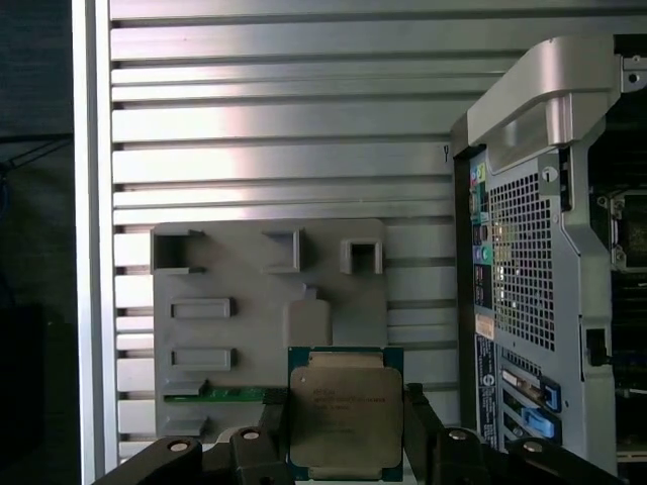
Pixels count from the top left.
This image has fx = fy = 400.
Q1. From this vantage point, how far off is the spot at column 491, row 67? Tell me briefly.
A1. About 38.4 cm.

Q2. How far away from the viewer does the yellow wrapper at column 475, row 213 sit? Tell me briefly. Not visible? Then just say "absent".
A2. absent

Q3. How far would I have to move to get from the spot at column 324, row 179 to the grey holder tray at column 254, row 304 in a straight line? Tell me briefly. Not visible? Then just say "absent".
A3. Roughly 13.5 cm.

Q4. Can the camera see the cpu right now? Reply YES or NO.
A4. YES

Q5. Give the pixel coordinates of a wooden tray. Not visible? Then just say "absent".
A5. absent

